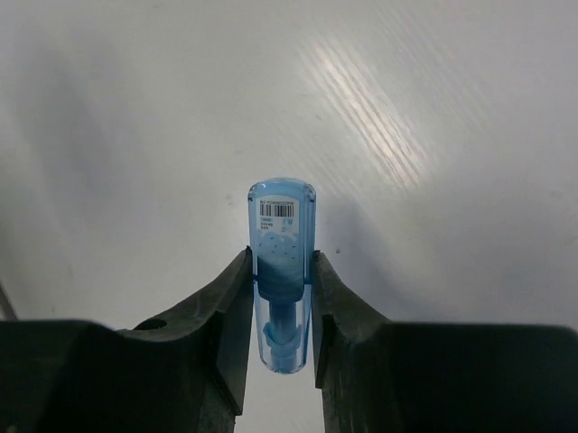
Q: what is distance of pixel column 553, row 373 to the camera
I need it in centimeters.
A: Approximately 3.1 centimeters.
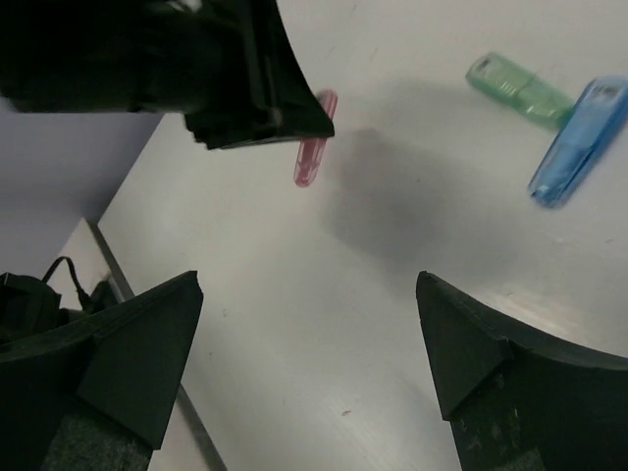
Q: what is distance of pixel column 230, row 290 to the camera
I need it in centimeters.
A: Approximately 38.5 centimeters.
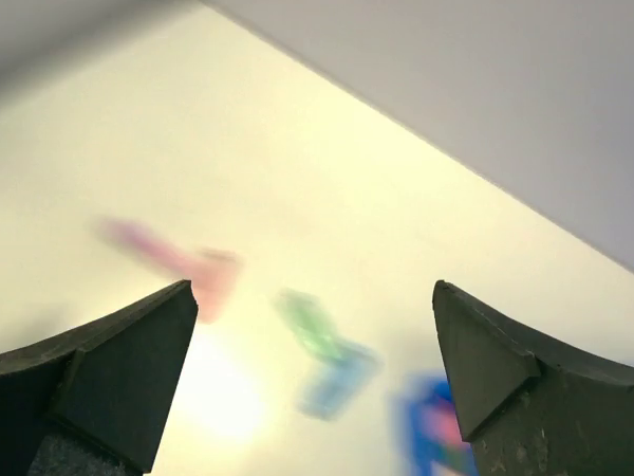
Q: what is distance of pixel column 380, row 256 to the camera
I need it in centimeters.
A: Approximately 49.0 centimeters.
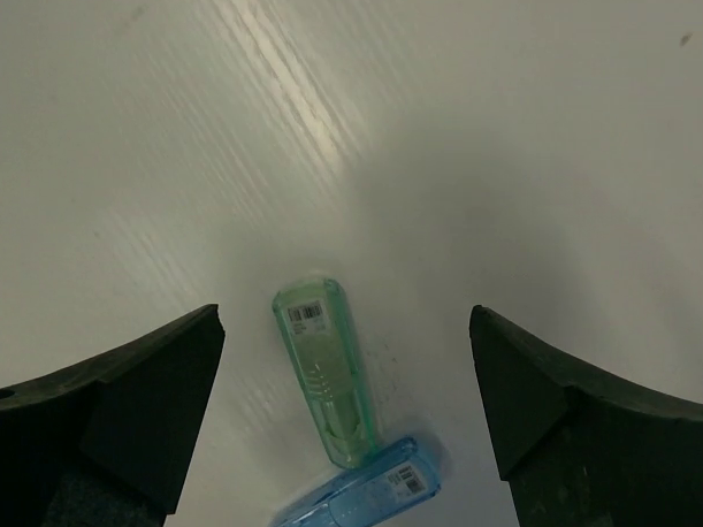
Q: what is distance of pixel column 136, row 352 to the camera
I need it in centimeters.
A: Approximately 10.2 centimeters.
